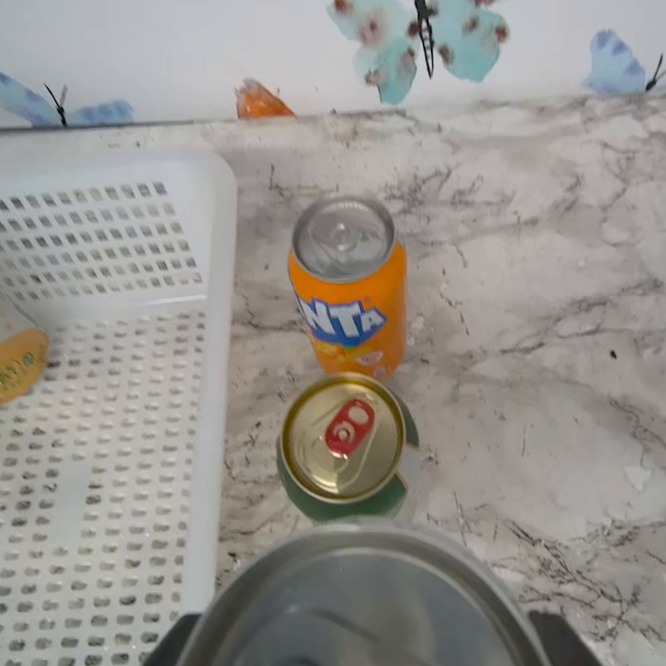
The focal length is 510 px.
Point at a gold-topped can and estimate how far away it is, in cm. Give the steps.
Position in the image: (350, 432)
Edges: (277, 447), (417, 447)
Size in the image = 417 - 277 = 140 px
Actual size ≈ 6.0 cm
Depth = focal length × actual size / size in the image = 510 × 6.0 / 140 = 21.9 cm
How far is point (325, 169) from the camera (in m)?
0.440
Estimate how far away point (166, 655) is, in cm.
8.2
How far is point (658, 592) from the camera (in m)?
0.284
